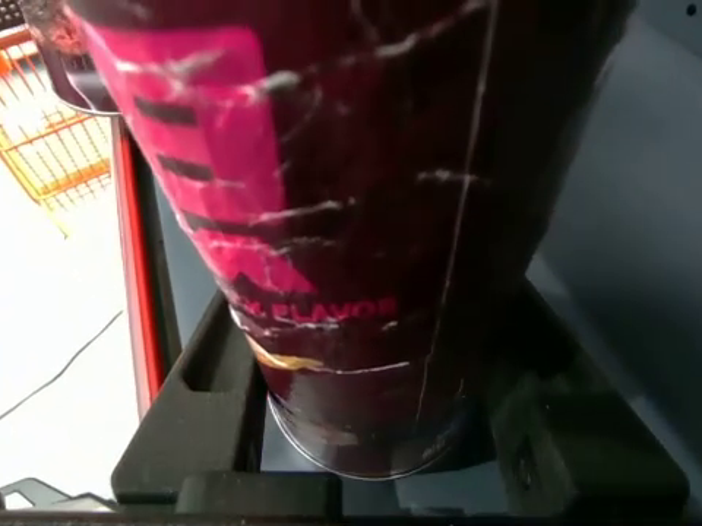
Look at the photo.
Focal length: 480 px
I want the one farther from the camera, the surface at (673, 421) or the surface at (92, 339).
The surface at (92, 339)
Which is further off, the surface at (691, 333) or the surface at (70, 450)?
The surface at (70, 450)
Which one's further back, the surface at (566, 271) or the surface at (625, 73)?
The surface at (625, 73)
If I'm looking through this camera, how far away is the surface at (56, 47)?
20.8 cm
how far away is the surface at (673, 421) from the surface at (56, 47)
28.7 cm
